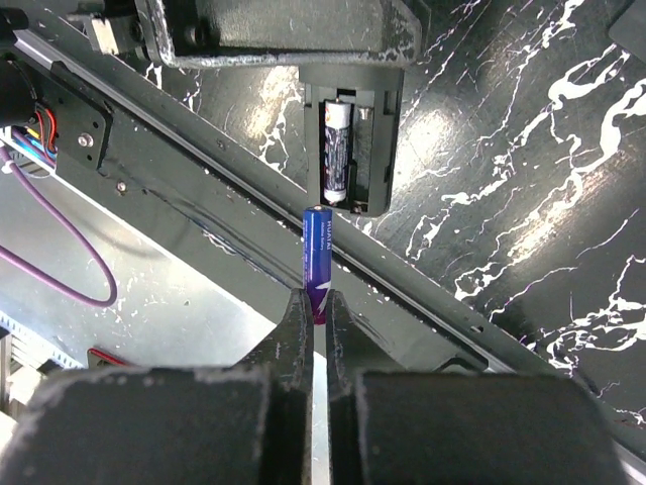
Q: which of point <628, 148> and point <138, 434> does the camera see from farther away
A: Of the pair point <628, 148> and point <138, 434>, the one farther out is point <628, 148>.
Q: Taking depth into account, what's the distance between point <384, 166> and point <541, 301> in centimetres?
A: Taking depth into account, point <384, 166> and point <541, 301> are 26.1 cm apart.
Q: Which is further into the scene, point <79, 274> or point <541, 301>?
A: Ranking point <79, 274> and point <541, 301> by depth, the farther comes out as point <79, 274>.
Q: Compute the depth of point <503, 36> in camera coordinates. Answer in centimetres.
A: The camera sees point <503, 36> at a depth of 25.7 cm.
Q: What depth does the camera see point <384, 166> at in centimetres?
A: The picture puts point <384, 166> at a depth of 15.8 cm.
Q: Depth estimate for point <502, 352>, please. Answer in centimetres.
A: Point <502, 352> is at a depth of 38.7 cm.
